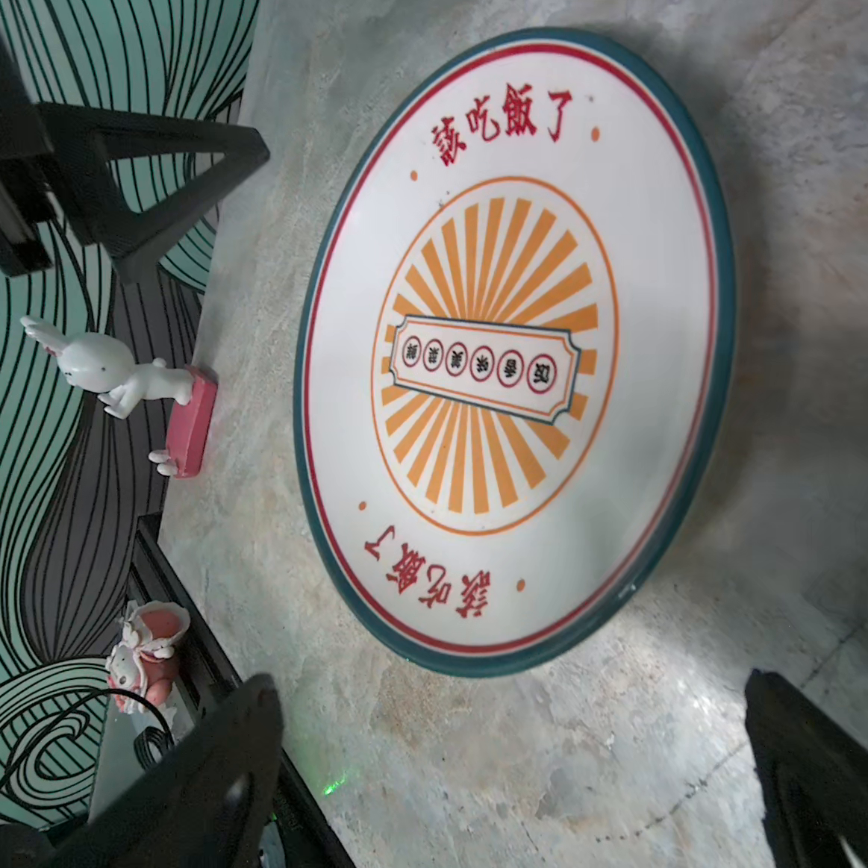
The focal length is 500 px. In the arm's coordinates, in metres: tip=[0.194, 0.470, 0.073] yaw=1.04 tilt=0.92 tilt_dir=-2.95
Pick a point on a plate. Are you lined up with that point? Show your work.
Plate: at (516, 353)
Where the gripper would land if lowered vertically: (654, 636)
Offset right in the picture ~ -0.044 m
Offset up in the picture ~ 0.084 m
Picture right, in the arm's axes = (cos(yaw), sin(yaw)) = (cos(1.04), sin(1.04)) = (0.506, 0.862)
Picture up, in the arm's axes = (-sin(yaw), cos(yaw)) = (-0.862, 0.506)
Move = offset right * picture right + offset up * picture up = -0.044 * (0.506, 0.862) + 0.084 * (-0.862, 0.506) = (-0.095, 0.005) m
New position = tip + move = (0.194, 0.470) + (-0.095, 0.005) = (0.099, 0.475) m
Distance to move = sqrt((-0.095)**2 + 0.005**2) = 0.095 m
Lined up (within 0.02 m)? 0.095 >= 0.02, so no
